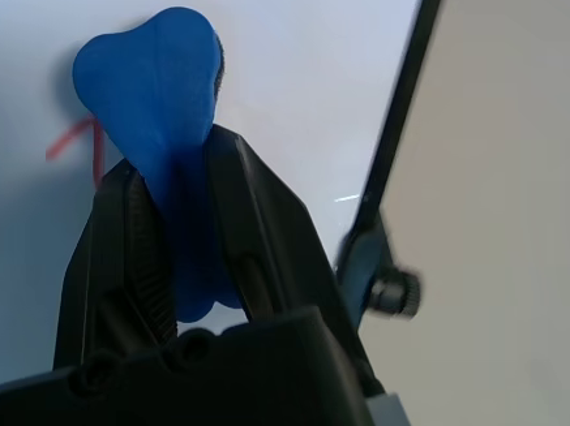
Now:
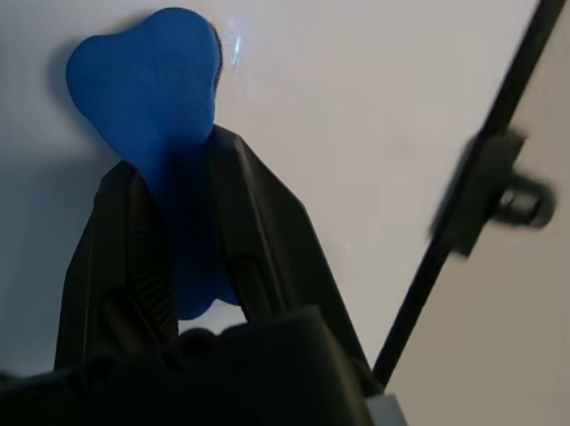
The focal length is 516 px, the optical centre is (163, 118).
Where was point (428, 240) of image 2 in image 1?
hidden
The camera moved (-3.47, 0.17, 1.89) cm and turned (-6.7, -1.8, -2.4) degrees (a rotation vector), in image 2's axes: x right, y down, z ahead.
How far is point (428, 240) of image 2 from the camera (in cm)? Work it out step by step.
Match in image 1: hidden, so can't triangulate
Estimated depth ≈ 14.5 cm
